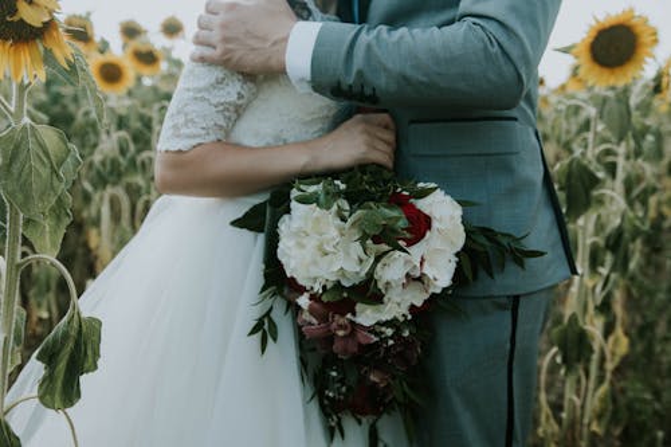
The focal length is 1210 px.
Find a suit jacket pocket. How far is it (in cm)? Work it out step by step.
Pixel: (465, 137)
Endpoints: (408, 140), (518, 136)
Span in the image = sqrt((518 - 408)^2 + (140 - 136)^2) = 110 px
Real span ≈ 15.4 cm
Distance = focal length * real span / span in the image = 1210 * 15.4 / 110 = 169.4 cm
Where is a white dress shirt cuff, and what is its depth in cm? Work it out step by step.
Pixel: (301, 54)
Endpoints: (298, 90), (305, 22)
Span in the image = sqrt((305 - 298)^2 + (90 - 22)^2) = 68 px
Real span ≈ 9.2 cm
Distance = focal length * real span / span in the image = 1210 * 9.2 / 68 = 163.7 cm
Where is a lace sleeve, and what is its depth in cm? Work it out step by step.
Pixel: (204, 106)
Endpoints: (157, 149), (239, 74)
Span in the image = sqrt((239 - 157)^2 + (149 - 74)^2) = 111 px
Real span ≈ 15.8 cm
Distance = focal length * real span / span in the image = 1210 * 15.8 / 111 = 172.2 cm
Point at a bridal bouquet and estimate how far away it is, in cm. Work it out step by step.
Pixel: (367, 279)
Endpoints: (332, 432), (393, 175)
Span in the image = sqrt((393 - 332)^2 + (432 - 175)^2) = 264 px
Real span ≈ 35.4 cm
Distance = focal length * real span / span in the image = 1210 * 35.4 / 264 = 162.2 cm
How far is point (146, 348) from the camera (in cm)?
176.9
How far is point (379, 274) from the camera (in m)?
1.591
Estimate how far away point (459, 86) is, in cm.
157.5
